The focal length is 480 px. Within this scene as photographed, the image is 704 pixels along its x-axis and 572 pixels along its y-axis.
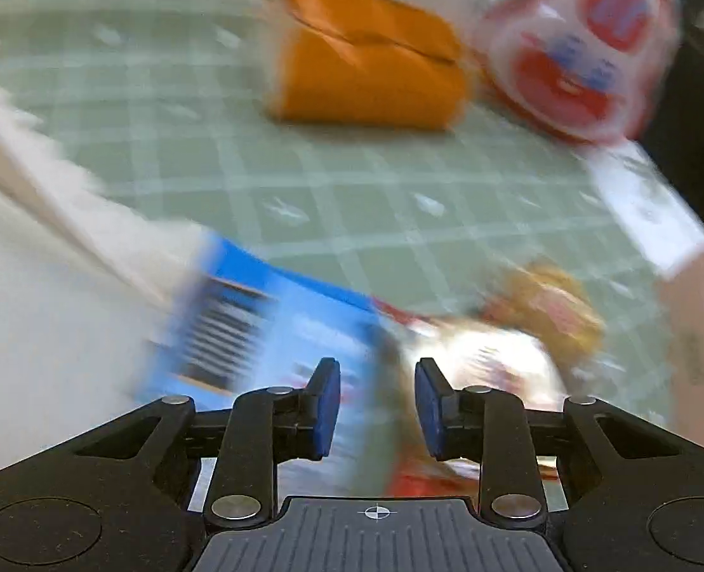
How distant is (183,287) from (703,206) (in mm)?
2093

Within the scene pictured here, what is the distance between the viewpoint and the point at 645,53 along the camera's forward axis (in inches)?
14.06

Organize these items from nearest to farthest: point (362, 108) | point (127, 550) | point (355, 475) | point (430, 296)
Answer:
point (127, 550) < point (355, 475) < point (430, 296) < point (362, 108)

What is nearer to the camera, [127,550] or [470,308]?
[127,550]

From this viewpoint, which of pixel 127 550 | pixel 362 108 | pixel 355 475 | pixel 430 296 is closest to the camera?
pixel 127 550

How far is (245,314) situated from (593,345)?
0.593 feet

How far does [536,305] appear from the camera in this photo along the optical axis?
0.767ft

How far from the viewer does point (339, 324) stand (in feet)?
0.68

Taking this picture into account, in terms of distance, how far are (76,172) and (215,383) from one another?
5.42 inches

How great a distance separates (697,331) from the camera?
0.29 metres

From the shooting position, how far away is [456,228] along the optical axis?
297mm

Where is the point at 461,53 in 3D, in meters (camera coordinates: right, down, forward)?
(0.083, -0.176, 0.323)

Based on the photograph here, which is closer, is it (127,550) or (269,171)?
(127,550)

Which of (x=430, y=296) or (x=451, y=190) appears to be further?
(x=451, y=190)

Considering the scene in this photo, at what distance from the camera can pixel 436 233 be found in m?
0.29

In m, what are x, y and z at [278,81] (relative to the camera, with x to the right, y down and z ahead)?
(-0.047, -0.127, 0.276)

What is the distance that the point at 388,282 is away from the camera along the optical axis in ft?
0.82

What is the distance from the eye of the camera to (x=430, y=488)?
0.18m

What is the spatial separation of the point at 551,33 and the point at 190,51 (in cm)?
30.9

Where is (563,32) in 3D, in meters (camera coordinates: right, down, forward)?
(0.188, -0.225, 0.351)

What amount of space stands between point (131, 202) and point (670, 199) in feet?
1.79

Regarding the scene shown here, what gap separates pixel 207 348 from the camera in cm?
17.6

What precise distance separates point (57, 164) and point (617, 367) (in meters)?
0.36
